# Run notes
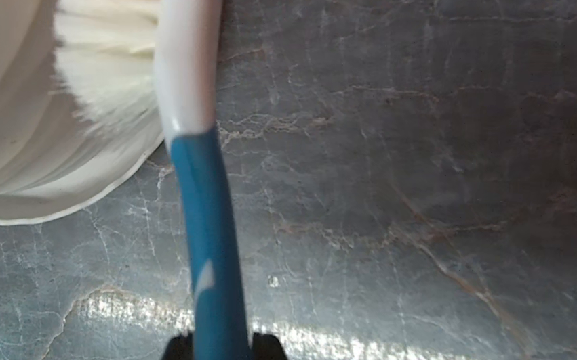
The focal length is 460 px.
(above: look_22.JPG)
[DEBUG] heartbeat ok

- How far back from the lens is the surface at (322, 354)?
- approx. 22.7 centimeters
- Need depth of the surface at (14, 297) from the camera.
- approx. 24.8 centimeters
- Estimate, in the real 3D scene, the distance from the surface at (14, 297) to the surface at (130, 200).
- approx. 8.8 centimeters
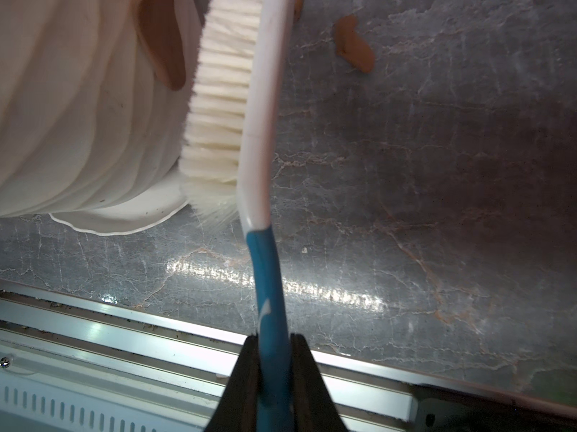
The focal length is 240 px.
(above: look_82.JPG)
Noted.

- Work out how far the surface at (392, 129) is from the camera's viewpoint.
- approx. 19.3 centimeters
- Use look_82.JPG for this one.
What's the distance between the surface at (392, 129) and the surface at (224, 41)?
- approx. 14.6 centimeters
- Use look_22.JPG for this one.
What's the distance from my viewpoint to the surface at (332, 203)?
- approx. 22.4 centimeters
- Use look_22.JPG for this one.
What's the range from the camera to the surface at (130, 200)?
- approx. 23.6 centimeters
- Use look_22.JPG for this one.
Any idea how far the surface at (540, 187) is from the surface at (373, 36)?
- approx. 9.2 centimeters
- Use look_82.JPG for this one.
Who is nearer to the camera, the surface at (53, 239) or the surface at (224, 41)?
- the surface at (224, 41)
